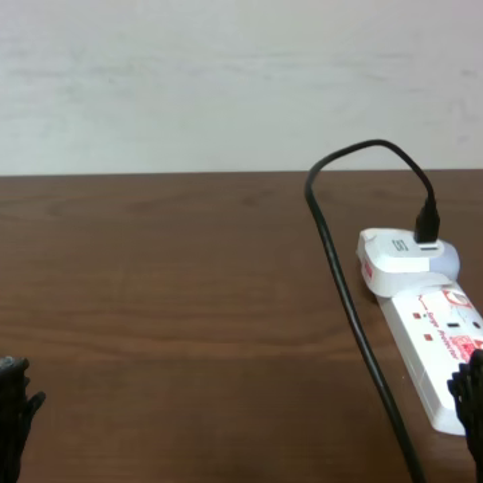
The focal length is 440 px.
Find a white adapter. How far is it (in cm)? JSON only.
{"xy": [439, 328], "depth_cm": 30.5}
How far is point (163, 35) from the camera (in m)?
0.521
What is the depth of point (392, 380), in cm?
29.7
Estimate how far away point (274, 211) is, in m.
0.507
